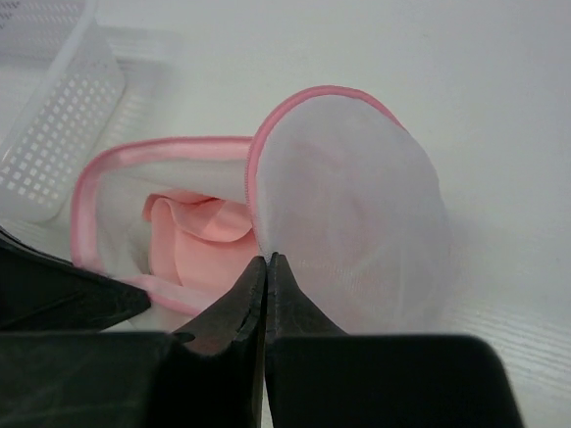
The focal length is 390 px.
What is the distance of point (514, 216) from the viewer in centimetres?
27.9

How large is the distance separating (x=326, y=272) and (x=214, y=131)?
256 mm

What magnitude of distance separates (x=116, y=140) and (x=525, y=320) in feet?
1.38

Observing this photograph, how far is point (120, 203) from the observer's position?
0.832 ft

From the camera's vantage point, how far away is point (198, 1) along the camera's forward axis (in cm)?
48.7

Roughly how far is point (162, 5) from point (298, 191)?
45.6 centimetres

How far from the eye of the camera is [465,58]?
341 millimetres

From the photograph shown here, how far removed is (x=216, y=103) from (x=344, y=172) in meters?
0.26

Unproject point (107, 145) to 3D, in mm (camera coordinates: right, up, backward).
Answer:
(-201, 77, -434)

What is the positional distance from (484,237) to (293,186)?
0.18 meters

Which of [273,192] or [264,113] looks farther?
[264,113]

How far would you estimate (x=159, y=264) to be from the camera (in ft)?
0.90

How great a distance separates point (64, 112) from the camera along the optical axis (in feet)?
1.22

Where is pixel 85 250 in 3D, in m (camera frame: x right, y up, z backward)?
(-0.118, -0.022, -0.228)

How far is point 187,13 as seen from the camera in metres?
0.48

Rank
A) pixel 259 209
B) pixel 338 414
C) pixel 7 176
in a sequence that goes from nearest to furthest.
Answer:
pixel 338 414 → pixel 259 209 → pixel 7 176

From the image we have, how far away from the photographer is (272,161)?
16.8 cm

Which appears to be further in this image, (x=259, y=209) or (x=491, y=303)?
(x=491, y=303)

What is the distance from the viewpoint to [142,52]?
18.92 inches

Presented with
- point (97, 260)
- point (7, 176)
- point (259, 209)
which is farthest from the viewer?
point (7, 176)

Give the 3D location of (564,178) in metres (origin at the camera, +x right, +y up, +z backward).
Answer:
(0.202, 0.026, -0.279)

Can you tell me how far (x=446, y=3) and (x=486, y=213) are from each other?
21.9cm

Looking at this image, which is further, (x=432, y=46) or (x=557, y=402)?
(x=432, y=46)
